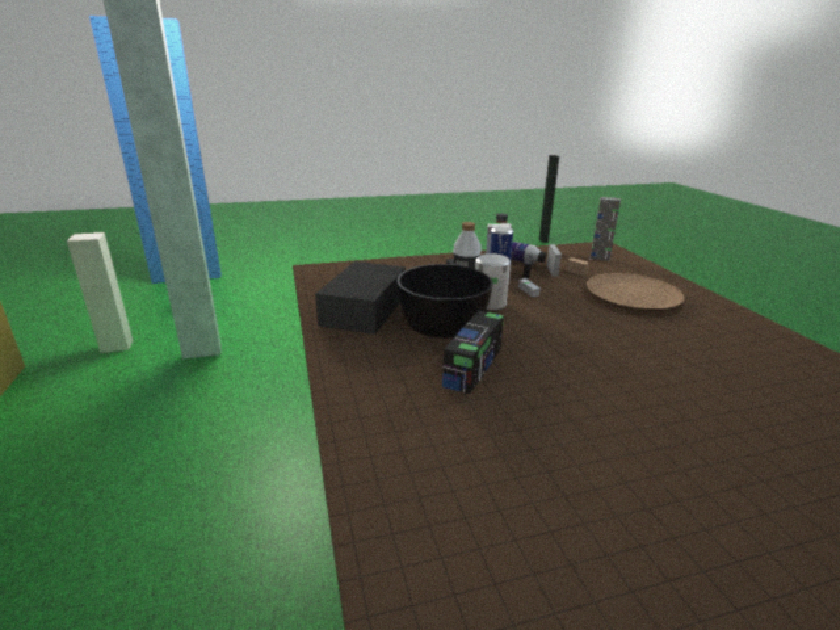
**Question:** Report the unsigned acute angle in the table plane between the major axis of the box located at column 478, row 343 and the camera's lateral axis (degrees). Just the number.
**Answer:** 64

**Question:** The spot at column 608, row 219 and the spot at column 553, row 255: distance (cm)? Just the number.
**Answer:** 21.1

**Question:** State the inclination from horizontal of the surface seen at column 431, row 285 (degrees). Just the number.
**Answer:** 77

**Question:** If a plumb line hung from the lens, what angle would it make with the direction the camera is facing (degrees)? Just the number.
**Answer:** 64

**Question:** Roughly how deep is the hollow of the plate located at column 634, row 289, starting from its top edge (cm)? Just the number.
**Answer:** 1.3

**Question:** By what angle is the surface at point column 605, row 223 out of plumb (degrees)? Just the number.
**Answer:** 0

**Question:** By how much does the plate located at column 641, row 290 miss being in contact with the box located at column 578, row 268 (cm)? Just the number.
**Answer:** 4.4

